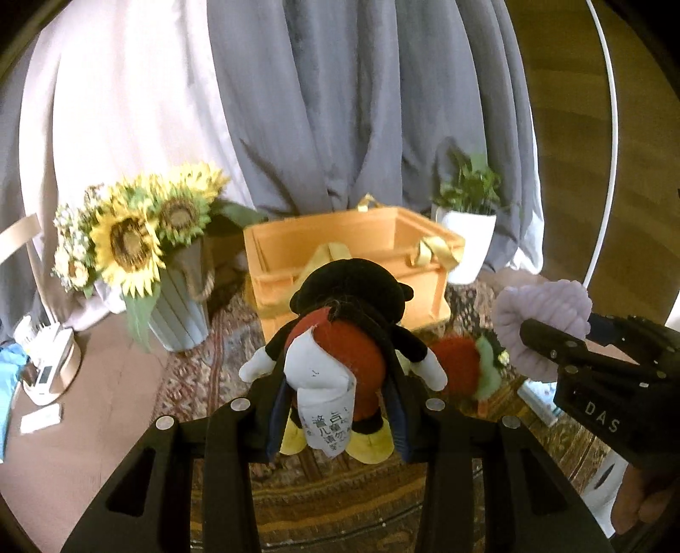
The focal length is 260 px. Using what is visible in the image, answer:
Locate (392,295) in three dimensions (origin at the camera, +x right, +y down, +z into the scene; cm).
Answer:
(3.0, 0.3, 14.3)

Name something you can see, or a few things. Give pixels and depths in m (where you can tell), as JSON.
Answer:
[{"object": "ribbed vase", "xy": [178, 310], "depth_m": 0.318}, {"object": "lilac soft toy", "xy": [540, 314], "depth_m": 0.135}, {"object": "orange crate", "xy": [352, 251]}, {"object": "black mouse plush", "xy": [340, 340], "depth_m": 0.091}]

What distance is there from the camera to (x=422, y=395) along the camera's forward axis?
3.23 inches

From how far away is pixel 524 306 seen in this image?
0.478 ft

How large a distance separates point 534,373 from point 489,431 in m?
0.123

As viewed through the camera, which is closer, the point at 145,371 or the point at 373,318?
the point at 373,318

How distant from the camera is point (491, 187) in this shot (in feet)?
1.302

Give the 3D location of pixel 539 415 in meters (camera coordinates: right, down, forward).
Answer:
(0.252, 0.158, 0.225)

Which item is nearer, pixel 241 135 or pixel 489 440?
pixel 489 440

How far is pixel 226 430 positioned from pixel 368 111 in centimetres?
52.4

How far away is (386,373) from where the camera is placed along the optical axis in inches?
3.79

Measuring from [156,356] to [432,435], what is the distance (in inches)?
16.89

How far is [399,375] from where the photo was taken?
9.0 centimetres

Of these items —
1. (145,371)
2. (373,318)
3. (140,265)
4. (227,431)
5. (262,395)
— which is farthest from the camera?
(145,371)

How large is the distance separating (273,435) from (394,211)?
18.15 inches

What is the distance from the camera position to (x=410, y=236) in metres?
0.445

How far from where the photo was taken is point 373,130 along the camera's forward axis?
16.25 inches

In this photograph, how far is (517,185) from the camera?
438 mm
